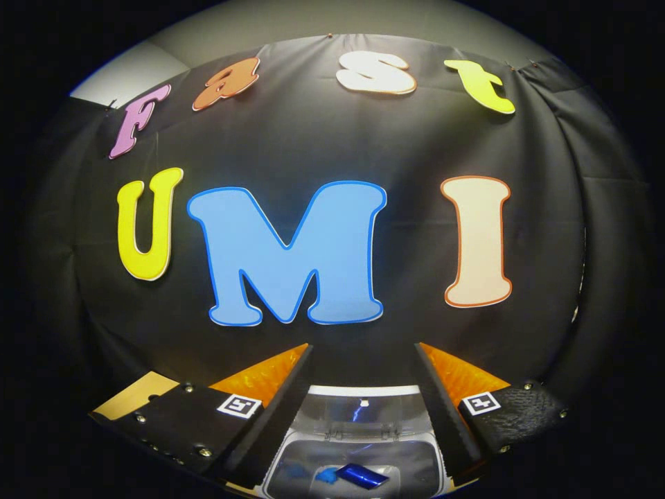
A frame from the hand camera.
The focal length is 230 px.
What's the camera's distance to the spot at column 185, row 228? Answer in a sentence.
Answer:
The spot at column 185, row 228 sits about 38 cm away.
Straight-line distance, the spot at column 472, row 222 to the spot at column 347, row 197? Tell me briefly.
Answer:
Roughly 24 cm.
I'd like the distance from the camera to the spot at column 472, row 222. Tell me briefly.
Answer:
About 35 cm from the camera.
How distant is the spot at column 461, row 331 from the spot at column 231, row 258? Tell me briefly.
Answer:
Roughly 48 cm in a straight line.
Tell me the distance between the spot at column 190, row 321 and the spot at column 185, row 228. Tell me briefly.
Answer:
Around 23 cm.
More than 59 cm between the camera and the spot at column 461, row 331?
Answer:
No
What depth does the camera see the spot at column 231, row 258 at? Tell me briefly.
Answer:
Approximately 38 cm.
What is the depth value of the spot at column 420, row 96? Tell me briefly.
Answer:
About 35 cm.
